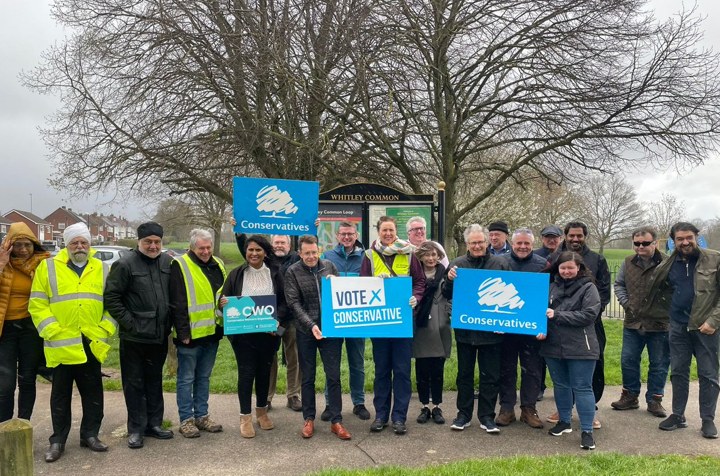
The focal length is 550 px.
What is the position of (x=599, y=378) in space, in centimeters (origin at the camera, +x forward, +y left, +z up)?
(593, -260, -152)

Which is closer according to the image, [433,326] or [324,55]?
[433,326]

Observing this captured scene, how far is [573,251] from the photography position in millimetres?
5777

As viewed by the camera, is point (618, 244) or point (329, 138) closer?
point (329, 138)

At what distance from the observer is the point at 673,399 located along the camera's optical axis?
5603mm

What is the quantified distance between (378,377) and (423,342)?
593 millimetres

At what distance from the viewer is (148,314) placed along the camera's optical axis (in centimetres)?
511

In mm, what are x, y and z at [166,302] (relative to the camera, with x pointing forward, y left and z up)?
(5295, 1872, -626)

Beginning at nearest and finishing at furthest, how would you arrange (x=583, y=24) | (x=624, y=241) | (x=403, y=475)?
(x=403, y=475)
(x=583, y=24)
(x=624, y=241)

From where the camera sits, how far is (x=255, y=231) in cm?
676

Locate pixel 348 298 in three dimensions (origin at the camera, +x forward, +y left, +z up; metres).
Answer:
(5.45, 0.12, -0.60)

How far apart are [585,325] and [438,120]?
8060 mm

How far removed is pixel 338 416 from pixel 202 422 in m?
1.38

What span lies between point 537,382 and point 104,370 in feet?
20.9

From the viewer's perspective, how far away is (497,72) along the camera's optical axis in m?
12.9

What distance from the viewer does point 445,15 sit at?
12731mm

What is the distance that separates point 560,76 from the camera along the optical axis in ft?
39.7

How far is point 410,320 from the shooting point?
17.7 feet

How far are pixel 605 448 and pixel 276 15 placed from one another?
10254mm

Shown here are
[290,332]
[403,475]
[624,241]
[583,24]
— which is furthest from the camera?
[624,241]

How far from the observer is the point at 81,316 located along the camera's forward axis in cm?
487

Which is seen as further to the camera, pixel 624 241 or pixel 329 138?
pixel 624 241

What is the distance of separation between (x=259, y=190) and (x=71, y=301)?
8.77ft
